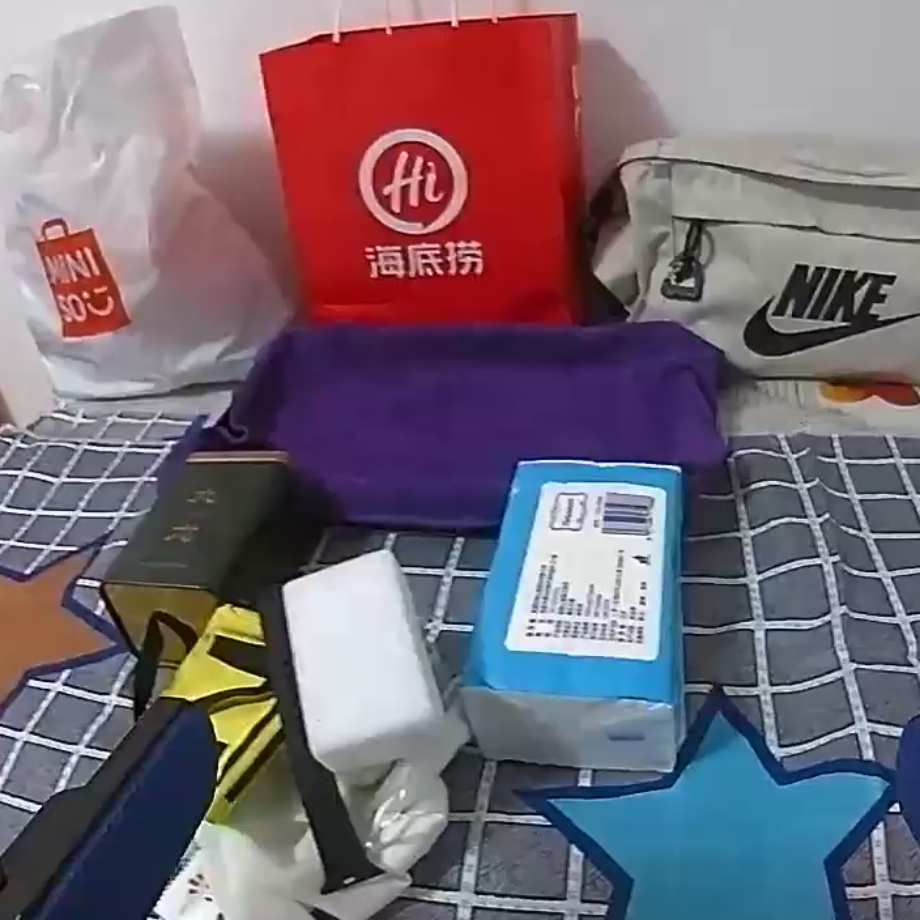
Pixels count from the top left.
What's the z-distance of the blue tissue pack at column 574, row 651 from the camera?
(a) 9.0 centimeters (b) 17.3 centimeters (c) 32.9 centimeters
c

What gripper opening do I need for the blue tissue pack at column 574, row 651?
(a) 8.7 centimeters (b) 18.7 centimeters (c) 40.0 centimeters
a

